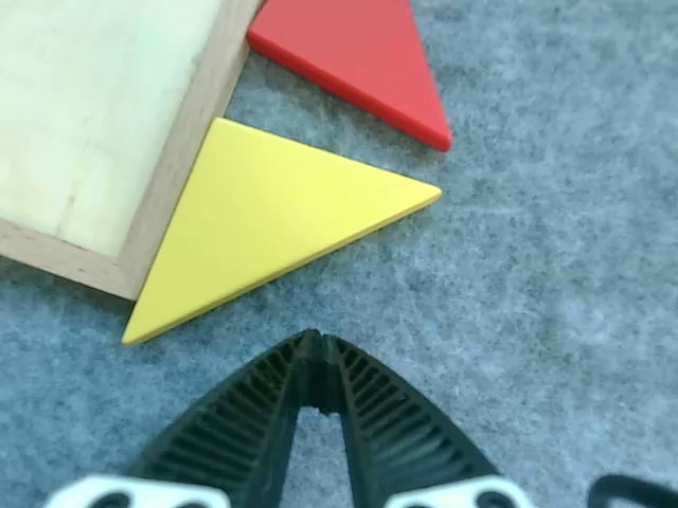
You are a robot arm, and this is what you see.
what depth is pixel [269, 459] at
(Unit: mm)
87 millimetres
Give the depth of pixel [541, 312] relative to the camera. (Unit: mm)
139 millimetres
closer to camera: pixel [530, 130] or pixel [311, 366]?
pixel [311, 366]
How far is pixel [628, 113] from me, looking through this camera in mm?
148 millimetres
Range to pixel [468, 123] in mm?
146 millimetres
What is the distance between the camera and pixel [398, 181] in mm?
132 millimetres
